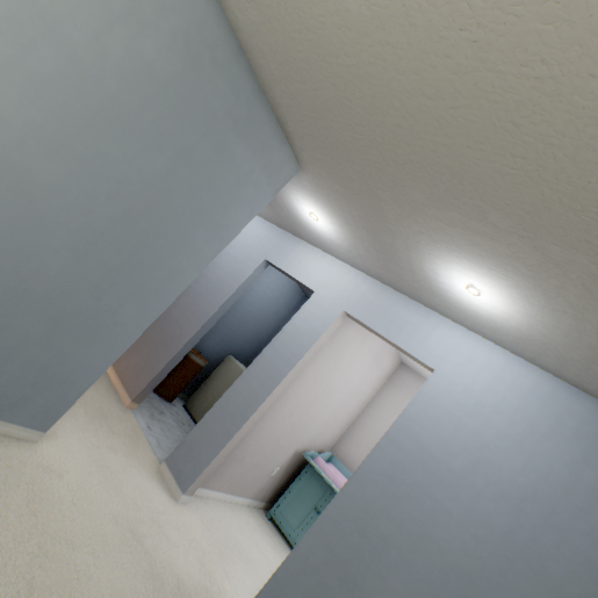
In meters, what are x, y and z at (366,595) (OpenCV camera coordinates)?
(0.38, 1.74, 2.34)

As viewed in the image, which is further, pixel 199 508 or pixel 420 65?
pixel 199 508

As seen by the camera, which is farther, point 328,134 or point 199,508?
point 199,508

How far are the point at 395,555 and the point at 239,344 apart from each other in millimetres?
3853

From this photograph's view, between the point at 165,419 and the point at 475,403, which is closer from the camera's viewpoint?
the point at 475,403

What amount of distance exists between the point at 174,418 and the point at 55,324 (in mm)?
2941

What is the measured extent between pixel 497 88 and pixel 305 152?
1.36 metres

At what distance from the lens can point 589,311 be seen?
181 cm

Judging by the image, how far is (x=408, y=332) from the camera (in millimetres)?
3049

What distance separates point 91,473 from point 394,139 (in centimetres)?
275

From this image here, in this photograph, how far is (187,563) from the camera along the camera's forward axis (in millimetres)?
2532

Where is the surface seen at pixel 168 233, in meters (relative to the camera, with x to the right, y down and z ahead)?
(-0.80, -0.40, 2.19)

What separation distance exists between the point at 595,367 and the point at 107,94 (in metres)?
2.86

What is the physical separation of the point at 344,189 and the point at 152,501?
2645 mm

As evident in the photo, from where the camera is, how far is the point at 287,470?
4.48 m

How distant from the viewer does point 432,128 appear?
5.02 ft

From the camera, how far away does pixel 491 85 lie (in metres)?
1.22

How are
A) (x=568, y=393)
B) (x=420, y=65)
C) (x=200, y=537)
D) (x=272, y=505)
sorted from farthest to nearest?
1. (x=272, y=505)
2. (x=200, y=537)
3. (x=568, y=393)
4. (x=420, y=65)

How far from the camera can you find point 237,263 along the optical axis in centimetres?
419

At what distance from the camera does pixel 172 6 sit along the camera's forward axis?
5.37ft

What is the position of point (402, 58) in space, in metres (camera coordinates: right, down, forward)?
(0.38, -0.89, 1.35)

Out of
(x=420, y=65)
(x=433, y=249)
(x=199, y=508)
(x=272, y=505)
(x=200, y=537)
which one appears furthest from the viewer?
(x=272, y=505)

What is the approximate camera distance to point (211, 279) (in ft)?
13.8
